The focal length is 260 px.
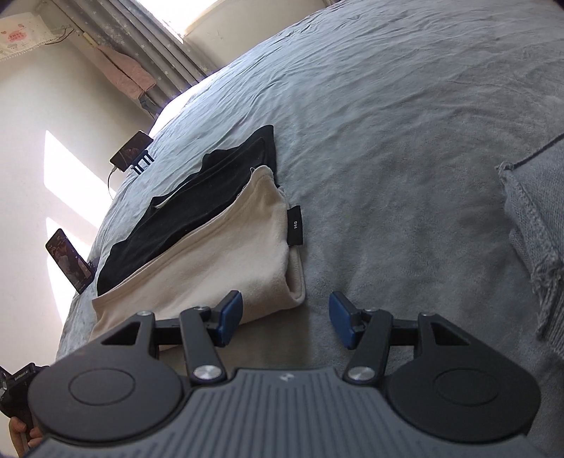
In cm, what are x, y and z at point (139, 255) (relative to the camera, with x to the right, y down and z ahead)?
(-22.9, 3.4, 36.8)

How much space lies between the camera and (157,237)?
0.359m

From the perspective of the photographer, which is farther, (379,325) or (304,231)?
(304,231)

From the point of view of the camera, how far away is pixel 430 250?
0.143 metres

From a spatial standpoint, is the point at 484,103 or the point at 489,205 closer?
the point at 489,205

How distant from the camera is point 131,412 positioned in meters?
0.038

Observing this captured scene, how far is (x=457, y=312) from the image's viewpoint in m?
0.114

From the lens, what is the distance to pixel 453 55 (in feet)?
0.783

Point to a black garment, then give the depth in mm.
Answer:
[197, 207], 331 mm

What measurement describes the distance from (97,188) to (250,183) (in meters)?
1.712

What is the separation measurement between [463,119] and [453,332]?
20.6 cm

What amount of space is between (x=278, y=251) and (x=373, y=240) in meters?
0.070

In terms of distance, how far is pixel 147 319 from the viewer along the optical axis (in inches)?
3.14

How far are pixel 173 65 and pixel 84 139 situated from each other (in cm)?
104.6

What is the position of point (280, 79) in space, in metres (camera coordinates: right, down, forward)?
(-0.008, -0.340, 0.503)

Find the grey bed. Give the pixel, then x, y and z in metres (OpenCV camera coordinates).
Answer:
(388, 123), at (0.103, -0.110, 0.230)

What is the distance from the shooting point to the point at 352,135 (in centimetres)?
25.1

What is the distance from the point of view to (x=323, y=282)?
0.174m

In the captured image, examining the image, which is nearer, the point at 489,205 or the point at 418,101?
the point at 489,205
